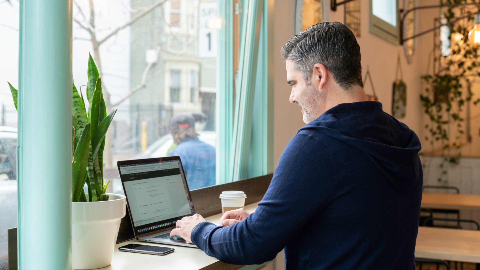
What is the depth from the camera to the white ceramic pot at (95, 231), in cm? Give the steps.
Edges: (106, 193), (106, 266)
True size parallel to the image plane ≈ 18.0 cm
Size in pixels = 266 − 193 = 73 px
Focal length ≈ 410 px
Distance = focal length × true size ÷ size in pixels = 410 × 18.0 ÷ 73 = 101.1 cm
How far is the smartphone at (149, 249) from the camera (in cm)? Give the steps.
Edges: (120, 247), (170, 252)
True size parallel to the image plane ≈ 14.7 cm
Size in pixels = √((170 − 120)² + (252 − 247)²) = 50 px
Distance = focal length × true size ÷ size in pixels = 410 × 14.7 ÷ 50 = 120.5 cm
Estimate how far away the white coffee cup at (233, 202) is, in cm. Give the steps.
Edges: (219, 197), (246, 197)
True size parallel to the image plane ≈ 10.3 cm
Size in pixels = 246 − 219 = 27 px
Distance = focal length × true size ÷ size in pixels = 410 × 10.3 ÷ 27 = 156.4 cm
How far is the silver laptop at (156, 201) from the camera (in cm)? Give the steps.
Edges: (148, 158), (169, 244)
True size parallel to the image plane ≈ 30.5 cm
Size in pixels = √((169 − 148)² + (244 − 158)²) = 89 px
Distance = focal length × true size ÷ size in pixels = 410 × 30.5 ÷ 89 = 140.5 cm
